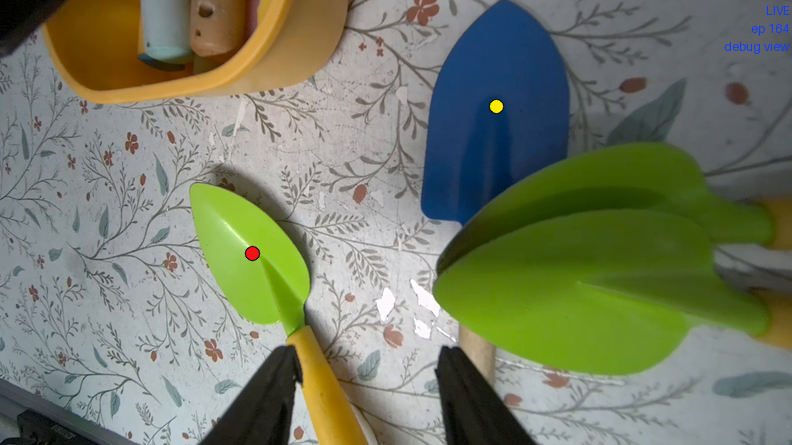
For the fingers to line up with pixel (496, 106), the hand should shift 2.3 inches to the right.
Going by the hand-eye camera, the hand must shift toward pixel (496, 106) up.
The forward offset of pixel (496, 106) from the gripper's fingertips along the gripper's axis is 3.1 inches.
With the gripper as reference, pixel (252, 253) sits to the left.
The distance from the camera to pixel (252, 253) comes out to 8.0 inches.
